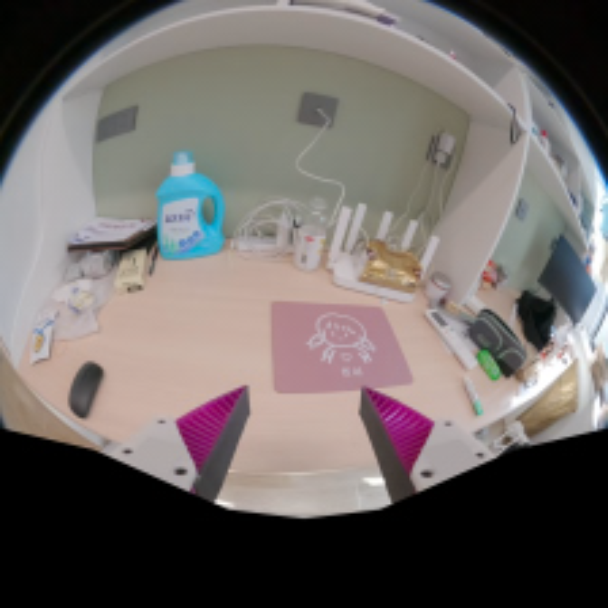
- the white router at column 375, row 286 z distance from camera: 56 centimeters
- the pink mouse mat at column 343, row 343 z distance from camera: 45 centimeters
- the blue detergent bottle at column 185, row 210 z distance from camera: 47 centimeters
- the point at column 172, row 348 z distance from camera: 36 centimeters
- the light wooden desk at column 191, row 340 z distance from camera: 38 centimeters
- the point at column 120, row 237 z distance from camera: 44 centimeters
